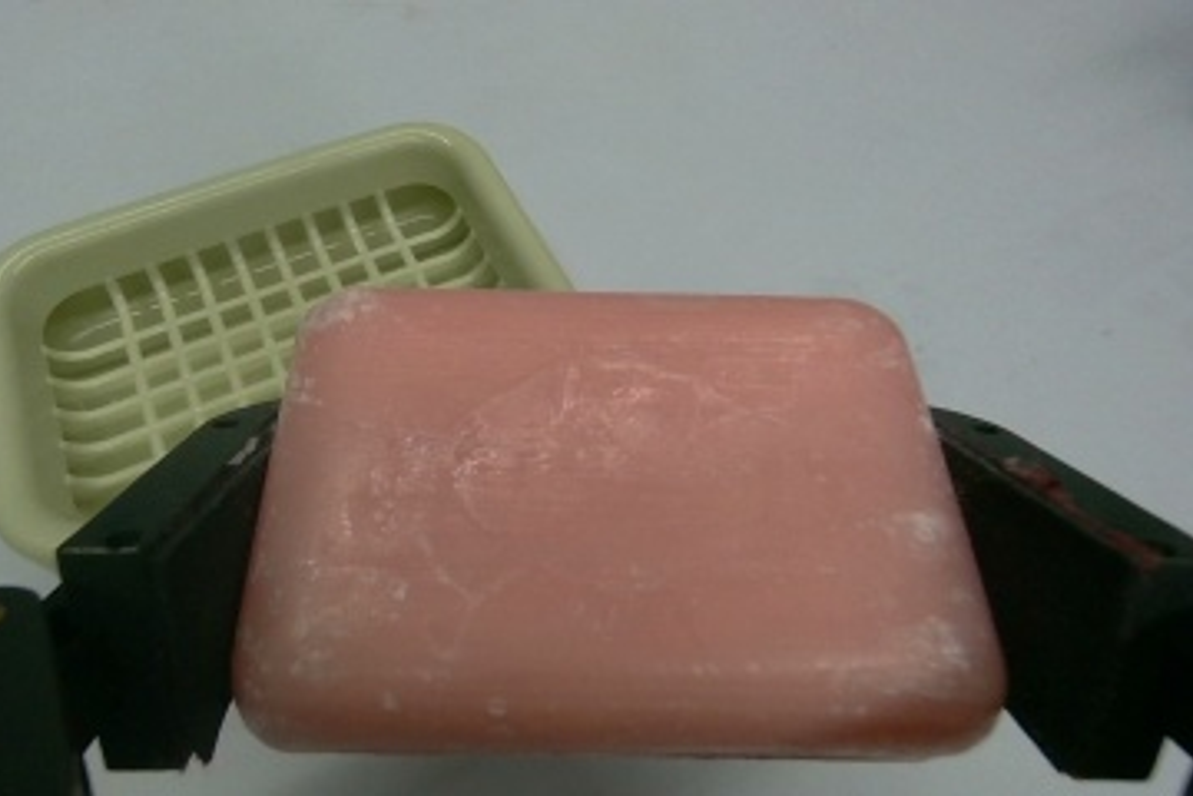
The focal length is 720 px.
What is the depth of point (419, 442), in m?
0.069
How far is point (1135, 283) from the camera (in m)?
0.204
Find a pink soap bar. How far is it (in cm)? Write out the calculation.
Location: (614, 542)
Edges: (264, 520), (964, 527)
Size in pixels = √((964 - 264)² + (527 - 520)²) = 700 px
Real size ≈ 6.7 cm
Distance from the camera = focal length · real size / size in pixels = 720 · 6.7 / 700 = 6.9 cm
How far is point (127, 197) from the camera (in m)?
0.212
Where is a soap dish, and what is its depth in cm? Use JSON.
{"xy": [130, 313], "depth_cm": 17.2}
